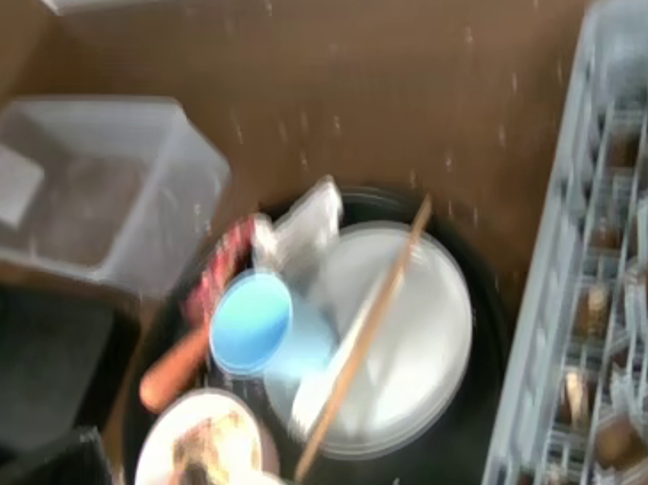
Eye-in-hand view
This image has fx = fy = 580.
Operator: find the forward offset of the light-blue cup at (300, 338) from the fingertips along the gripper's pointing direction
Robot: 28.9 cm
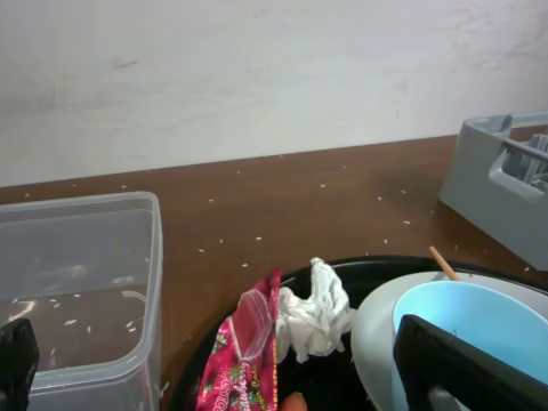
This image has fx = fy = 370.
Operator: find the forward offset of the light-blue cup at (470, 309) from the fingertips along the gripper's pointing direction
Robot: 9.3 cm
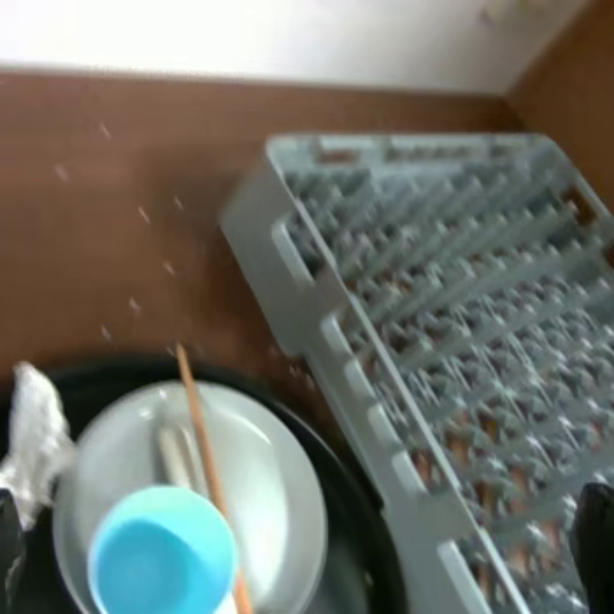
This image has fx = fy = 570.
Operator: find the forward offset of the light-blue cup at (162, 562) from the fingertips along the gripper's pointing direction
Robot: 15.4 cm
